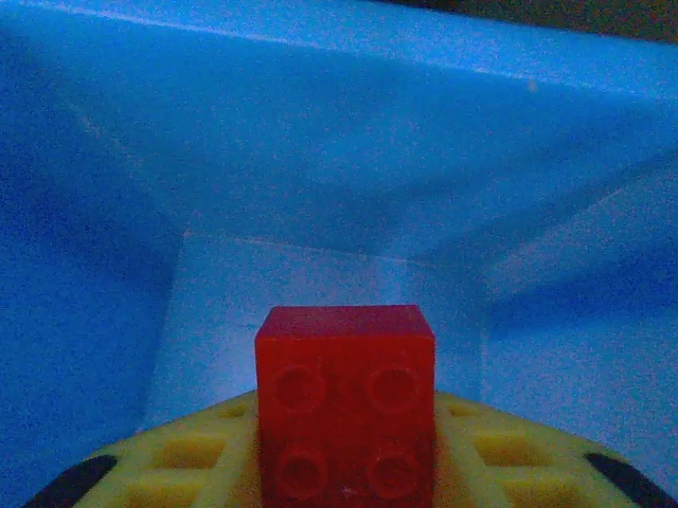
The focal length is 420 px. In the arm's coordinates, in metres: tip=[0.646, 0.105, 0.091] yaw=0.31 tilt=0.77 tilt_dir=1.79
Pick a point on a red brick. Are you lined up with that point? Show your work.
Red brick: pixel (346, 407)
Going straight down, the gripper lands at: (346, 412)
Gap right in the image ≈ -0.003 m
Gap up in the image ≈ 0.002 m
Image right, in the arm's axes = (cos(yaw), sin(yaw)) = (cos(0.31), sin(0.31)) = (0.952, 0.305)
Image up, in the arm's axes = (-sin(yaw), cos(yaw)) = (-0.305, 0.952)
Move = gap right × image right + gap up × image up = -0.003 × (0.952, 0.305) + 0.002 × (-0.305, 0.952) = (-0.003, 0.001) m
Target = tip + move = (0.646, 0.105) + (-0.003, 0.001) = (0.643, 0.106) m
Length of the move = √((-0.003)² + 0.001²) = 0.003 m
Lined up (within 0.02 m)? 0.003 < 0.02, so yes
